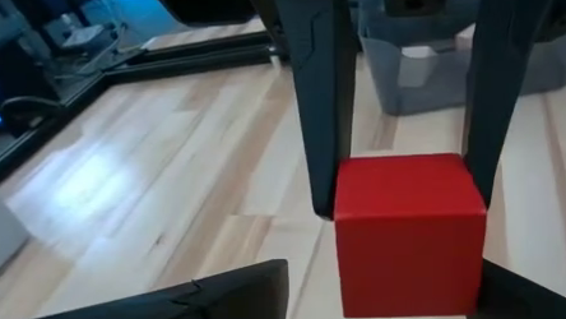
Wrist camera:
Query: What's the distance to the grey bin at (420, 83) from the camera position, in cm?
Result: About 38.3 centimeters
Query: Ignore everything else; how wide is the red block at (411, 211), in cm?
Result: About 3.1 centimeters
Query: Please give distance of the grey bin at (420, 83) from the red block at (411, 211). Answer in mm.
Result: About 323 millimeters
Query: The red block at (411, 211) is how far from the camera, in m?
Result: About 0.087 meters
